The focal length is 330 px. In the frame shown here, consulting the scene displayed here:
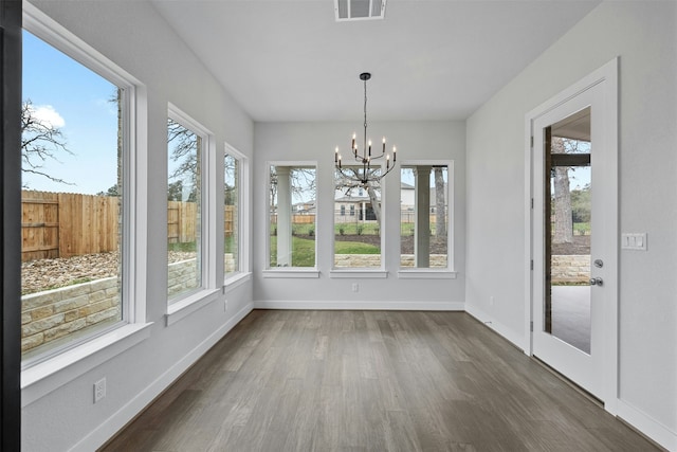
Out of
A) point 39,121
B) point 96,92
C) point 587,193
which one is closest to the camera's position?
point 39,121

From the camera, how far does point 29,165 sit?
63.1 inches

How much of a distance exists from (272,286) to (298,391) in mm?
2597

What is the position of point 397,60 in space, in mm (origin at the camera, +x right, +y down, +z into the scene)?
(559, -1572, 3166)

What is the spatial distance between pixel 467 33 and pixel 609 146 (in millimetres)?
1385

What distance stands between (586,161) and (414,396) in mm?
2246

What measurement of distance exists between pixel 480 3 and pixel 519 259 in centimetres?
239

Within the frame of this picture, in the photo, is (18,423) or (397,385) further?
(397,385)

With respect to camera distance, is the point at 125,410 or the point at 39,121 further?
the point at 125,410

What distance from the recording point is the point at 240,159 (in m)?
4.76

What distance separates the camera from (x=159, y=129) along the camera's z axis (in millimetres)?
2498

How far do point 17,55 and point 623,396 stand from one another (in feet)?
11.8

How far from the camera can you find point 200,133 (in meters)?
3.37

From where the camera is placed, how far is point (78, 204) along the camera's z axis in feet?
6.27

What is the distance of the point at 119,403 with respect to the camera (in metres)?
2.05

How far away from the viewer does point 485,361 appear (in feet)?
10.2

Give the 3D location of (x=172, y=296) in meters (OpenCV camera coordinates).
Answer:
(-1.45, 0.62, 2.91)

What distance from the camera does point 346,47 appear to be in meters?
2.92

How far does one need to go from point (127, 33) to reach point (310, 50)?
4.71 feet

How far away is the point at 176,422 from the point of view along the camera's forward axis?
6.97ft

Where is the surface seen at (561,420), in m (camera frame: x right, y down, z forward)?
(1.45, 1.27, 2.17)

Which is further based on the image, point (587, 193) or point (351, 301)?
point (351, 301)

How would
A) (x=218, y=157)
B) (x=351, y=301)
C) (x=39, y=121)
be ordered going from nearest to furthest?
(x=39, y=121) → (x=218, y=157) → (x=351, y=301)
